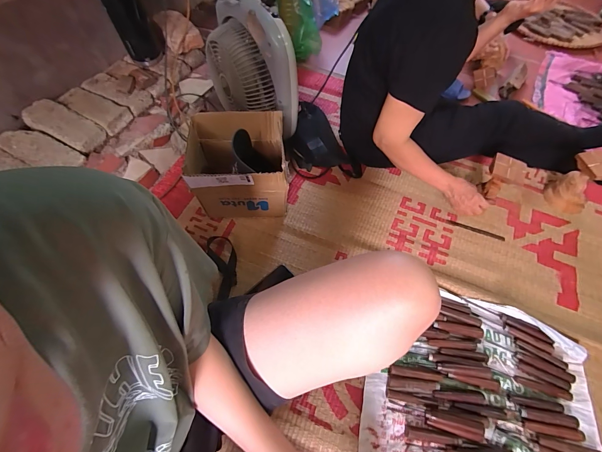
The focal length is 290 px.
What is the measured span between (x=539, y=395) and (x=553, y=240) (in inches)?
17.10

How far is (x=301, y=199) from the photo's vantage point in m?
0.895

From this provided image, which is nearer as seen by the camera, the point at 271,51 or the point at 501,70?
the point at 271,51

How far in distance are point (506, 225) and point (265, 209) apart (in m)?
0.707

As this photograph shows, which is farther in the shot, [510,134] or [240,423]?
[510,134]

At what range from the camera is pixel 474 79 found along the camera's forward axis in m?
1.170

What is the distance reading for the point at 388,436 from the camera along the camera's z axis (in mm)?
598

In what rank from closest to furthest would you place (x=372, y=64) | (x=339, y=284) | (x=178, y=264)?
(x=178, y=264) < (x=339, y=284) < (x=372, y=64)

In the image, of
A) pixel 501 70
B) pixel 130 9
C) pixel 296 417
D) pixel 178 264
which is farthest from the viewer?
pixel 501 70

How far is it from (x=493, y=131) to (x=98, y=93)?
1.132m

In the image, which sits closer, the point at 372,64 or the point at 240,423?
the point at 240,423

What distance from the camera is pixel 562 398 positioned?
626 mm

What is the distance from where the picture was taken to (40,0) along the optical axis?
2.437ft

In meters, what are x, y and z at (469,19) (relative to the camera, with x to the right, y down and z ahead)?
(0.304, -0.371, 0.517)

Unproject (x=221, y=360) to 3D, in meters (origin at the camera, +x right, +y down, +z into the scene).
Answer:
(-0.110, 0.185, 0.413)

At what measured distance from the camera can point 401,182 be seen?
0.934 metres

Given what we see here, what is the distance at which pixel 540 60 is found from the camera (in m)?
1.300

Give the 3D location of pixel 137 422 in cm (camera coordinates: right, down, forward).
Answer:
(-16.8, 20.2, 30.9)

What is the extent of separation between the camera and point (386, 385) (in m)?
0.643

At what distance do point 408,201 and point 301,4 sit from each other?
820mm

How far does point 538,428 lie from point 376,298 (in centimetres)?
57.3

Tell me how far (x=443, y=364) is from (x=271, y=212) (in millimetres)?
562

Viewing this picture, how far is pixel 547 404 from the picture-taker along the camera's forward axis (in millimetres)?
618
